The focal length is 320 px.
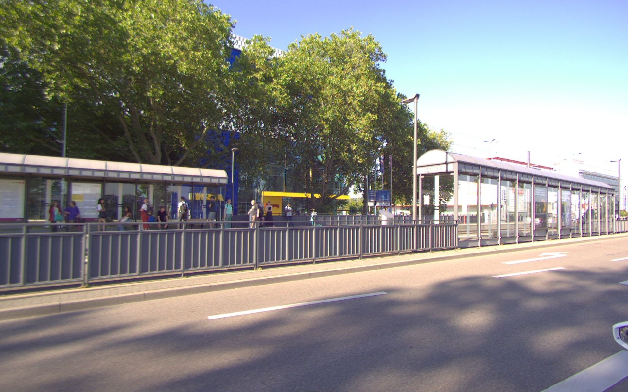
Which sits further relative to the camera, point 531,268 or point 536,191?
point 536,191

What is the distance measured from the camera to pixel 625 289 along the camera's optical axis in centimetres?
606

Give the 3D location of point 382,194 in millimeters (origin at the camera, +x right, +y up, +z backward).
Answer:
(9003, 442, -43957)

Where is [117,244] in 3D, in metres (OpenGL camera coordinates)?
(-3.23, -0.71, -5.23)

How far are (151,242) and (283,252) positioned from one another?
258 cm

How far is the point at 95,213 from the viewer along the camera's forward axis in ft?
49.8

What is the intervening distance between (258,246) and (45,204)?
1352cm

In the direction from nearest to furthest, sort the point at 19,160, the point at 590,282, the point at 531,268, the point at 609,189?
the point at 590,282 < the point at 531,268 < the point at 19,160 < the point at 609,189

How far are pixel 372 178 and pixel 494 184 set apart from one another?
38748mm

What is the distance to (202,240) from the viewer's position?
5990mm

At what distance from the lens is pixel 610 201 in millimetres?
20041

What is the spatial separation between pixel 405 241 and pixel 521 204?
7.31 m

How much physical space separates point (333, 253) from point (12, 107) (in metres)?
27.1

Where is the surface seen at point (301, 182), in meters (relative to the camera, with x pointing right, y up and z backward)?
(-1.81, 1.85, -39.86)

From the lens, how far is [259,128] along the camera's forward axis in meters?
34.3

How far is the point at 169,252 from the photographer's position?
563 centimetres

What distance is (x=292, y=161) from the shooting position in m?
40.7

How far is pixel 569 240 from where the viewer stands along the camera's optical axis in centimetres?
1450

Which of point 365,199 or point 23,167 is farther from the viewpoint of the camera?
point 365,199

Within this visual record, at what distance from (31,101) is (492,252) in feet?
96.1

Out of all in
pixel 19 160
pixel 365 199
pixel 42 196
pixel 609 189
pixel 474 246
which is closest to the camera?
pixel 474 246

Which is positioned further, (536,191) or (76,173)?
(76,173)

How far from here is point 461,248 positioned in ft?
33.7
